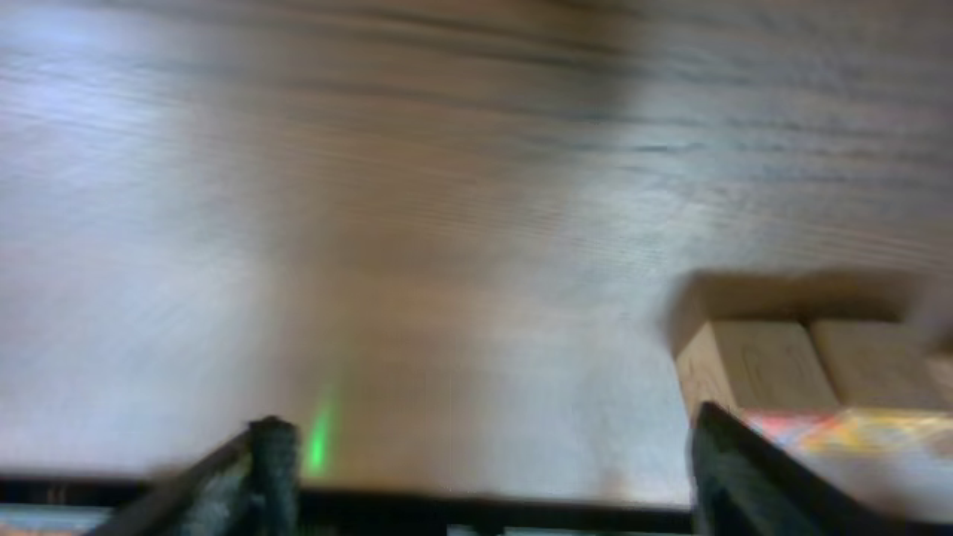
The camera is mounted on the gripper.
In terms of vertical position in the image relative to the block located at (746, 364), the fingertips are further down.
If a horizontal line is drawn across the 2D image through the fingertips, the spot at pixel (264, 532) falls below it.
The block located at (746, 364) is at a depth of 14.3cm.
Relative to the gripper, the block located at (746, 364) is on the right.
